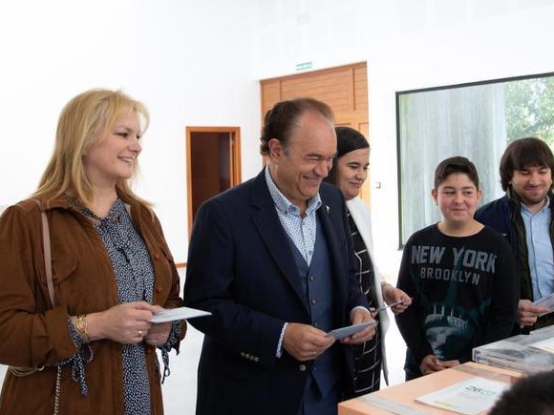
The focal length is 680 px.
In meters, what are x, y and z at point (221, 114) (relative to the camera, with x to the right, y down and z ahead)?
(-0.94, -1.56, 11.54)

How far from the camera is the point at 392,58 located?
9.26m

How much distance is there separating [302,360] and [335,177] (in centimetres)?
90

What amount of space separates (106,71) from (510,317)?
8949mm

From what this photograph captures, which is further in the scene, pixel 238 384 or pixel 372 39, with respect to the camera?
pixel 372 39

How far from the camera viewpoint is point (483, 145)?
8.41m

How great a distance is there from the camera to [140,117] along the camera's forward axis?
1.96 m

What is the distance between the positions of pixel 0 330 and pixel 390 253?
8.25 m

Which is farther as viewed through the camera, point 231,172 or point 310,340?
point 231,172

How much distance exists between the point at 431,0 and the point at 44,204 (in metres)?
7.77

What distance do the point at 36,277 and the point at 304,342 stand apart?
0.71 m

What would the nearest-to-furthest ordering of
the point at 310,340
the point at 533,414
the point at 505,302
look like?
the point at 533,414 → the point at 310,340 → the point at 505,302

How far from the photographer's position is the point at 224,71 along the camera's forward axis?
37.8 ft

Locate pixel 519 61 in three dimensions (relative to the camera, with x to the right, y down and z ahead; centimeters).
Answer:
(275, -166, 771)

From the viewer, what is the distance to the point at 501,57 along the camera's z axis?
7.88 m

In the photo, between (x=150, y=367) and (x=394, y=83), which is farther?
(x=394, y=83)

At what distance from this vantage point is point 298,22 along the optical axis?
10822mm

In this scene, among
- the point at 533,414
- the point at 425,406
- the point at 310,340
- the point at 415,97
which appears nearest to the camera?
the point at 533,414

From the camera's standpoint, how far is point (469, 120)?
8.51 meters

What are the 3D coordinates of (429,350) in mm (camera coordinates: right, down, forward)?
(570, 536, 2552)

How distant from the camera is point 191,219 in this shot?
11.3 m

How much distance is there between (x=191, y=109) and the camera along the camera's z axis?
11210 millimetres

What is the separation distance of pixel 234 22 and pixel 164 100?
1.93 meters
